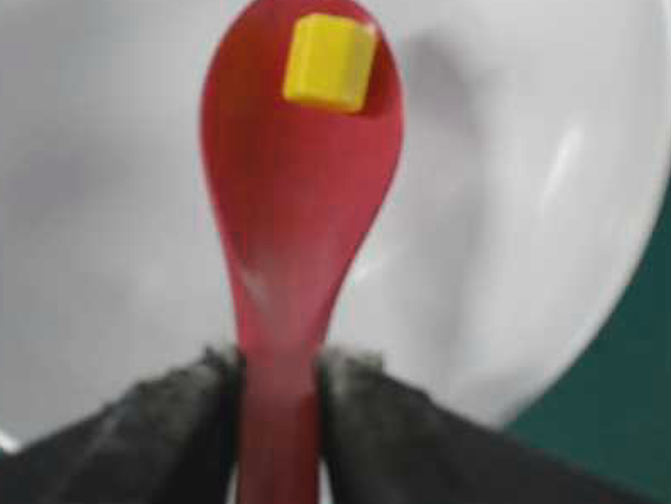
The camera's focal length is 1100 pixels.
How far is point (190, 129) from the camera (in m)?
0.243
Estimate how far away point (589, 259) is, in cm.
19.3
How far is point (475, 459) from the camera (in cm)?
10.1
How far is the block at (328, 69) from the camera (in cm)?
16.6
